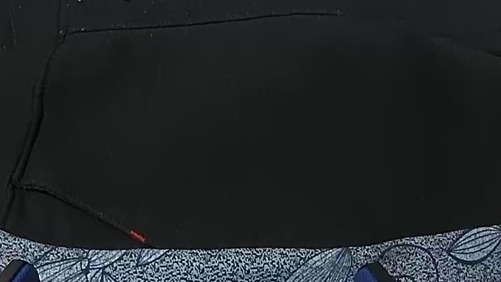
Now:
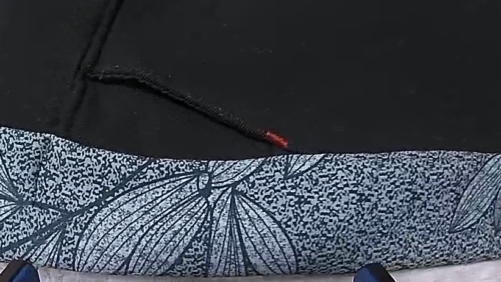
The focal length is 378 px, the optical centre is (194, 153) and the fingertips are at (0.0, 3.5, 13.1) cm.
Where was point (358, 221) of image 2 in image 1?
out of view
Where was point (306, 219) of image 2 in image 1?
out of view
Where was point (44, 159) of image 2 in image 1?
out of view
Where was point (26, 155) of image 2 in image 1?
out of view
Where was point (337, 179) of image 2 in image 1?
[172, 269]
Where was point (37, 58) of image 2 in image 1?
out of view
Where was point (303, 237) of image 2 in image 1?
out of view
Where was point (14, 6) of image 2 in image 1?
out of view
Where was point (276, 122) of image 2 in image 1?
[141, 223]
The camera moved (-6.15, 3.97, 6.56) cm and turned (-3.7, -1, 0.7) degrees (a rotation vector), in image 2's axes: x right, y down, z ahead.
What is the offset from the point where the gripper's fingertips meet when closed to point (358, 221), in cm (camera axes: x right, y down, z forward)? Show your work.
Same point in image 1: out of view, so can't triangulate
Depth by eye ~ 13.2 cm
Right of the camera ~ 6.2 cm
Down from the camera ~ 2.6 cm
Offset = (right, down, depth) - fingertips = (6.2, 2.6, 13.2) - (0.0, 3.5, 13.1) = (6.2, -0.9, 0.1) cm
Between the fingers? no
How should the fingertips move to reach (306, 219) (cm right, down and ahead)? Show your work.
Same point in image 1: out of view, so can't triangulate
Depth by eye ~ 13.3 cm
Right of the camera ~ 4.1 cm
Down from the camera ~ 2.4 cm
Offset = (right, down, depth) - fingertips = (4.1, 2.4, 13.3) - (0.0, 3.5, 13.1) = (4.1, -1.1, 0.2) cm
Between the fingers? maybe
